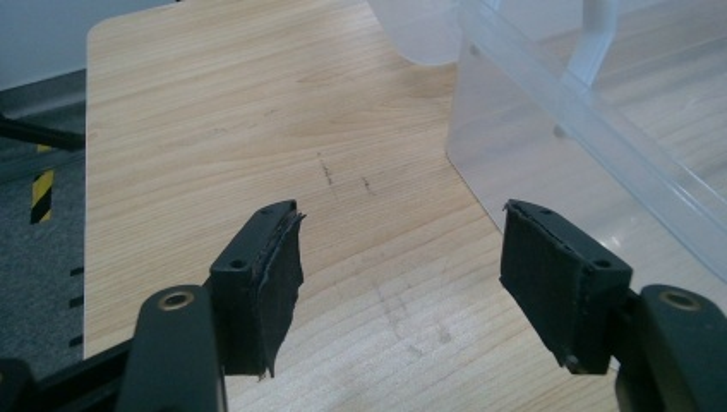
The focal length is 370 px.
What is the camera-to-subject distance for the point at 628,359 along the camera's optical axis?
67 millimetres

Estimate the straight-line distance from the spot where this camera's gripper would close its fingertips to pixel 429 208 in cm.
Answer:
11.3

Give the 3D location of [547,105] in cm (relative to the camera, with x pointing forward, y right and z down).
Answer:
(13.7, 6.9, -3.7)

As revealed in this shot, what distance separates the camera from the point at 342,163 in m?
0.244

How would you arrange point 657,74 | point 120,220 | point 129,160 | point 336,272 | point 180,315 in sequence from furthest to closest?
1. point 657,74
2. point 129,160
3. point 120,220
4. point 336,272
5. point 180,315

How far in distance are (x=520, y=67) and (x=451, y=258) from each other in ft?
0.334

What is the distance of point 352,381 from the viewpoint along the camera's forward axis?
6.67 inches

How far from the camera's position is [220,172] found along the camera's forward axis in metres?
0.244

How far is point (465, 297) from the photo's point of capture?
0.189 m

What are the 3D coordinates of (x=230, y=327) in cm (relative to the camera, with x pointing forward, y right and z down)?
(7.1, -2.5, 2.4)

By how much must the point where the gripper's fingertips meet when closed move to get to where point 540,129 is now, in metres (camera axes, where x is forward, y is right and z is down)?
(0.041, 0.063, -0.038)

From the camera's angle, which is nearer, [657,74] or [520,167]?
[520,167]

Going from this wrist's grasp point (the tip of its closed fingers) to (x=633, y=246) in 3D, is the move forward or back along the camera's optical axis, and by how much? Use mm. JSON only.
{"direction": "forward", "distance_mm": 20}

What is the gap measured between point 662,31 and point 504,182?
25.8cm

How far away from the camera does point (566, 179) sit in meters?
0.149

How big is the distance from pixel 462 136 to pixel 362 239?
0.274 ft

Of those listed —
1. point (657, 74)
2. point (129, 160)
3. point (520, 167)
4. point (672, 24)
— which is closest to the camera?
point (520, 167)

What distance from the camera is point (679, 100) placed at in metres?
0.264

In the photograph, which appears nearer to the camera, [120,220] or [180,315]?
[180,315]

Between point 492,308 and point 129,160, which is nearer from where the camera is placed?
point 492,308

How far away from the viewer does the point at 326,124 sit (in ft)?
0.874

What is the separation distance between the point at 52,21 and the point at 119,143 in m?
1.188

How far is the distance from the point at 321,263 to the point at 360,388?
0.067 metres

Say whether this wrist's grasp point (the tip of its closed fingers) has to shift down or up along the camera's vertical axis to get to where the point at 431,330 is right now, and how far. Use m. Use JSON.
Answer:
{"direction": "down", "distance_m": 0.055}

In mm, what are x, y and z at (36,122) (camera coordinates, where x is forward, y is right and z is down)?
(1163, -1029, -258)

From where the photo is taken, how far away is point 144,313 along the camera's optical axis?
64 mm

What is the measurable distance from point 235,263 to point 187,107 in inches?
9.91
